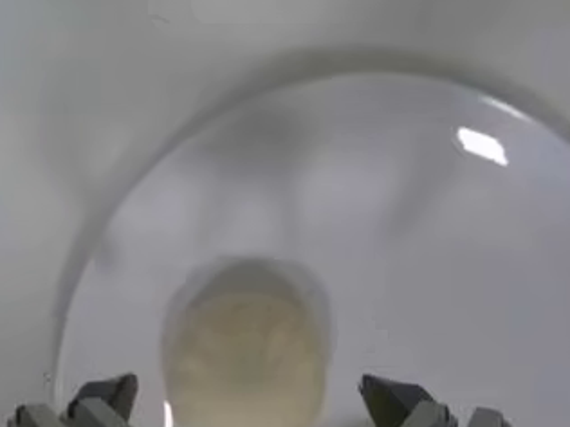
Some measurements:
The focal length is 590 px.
**Question:** Report the depth value at the baozi near x=248, y=346. Measure in cm.
**Answer:** 29.7

**Question:** Give me the direct distance from the baozi near x=248, y=346 to the plate near x=451, y=276. Measure in cm.
**Answer:** 11.2

**Question:** Compute the norm of the vector from the point at x=498, y=87 to the point at x=258, y=218. Measure in cm.
**Answer:** 14.6

**Question:** Is the distance from the camera to the point at x=83, y=292 smaller than the distance from the camera to the point at x=498, y=87? Reply YES or NO.
**Answer:** YES

**Question:** In this picture, how far from the camera is the point at x=258, y=218? Measure in cm.
**Answer:** 30.2

**Question:** How far off is the plate near x=451, y=276 from whoever took this picture? Measure in cm.
**Answer:** 31.7

**Question:** What's the z-distance of the point at x=395, y=213 from the camera? Measure in cm.
**Answer:** 31.4

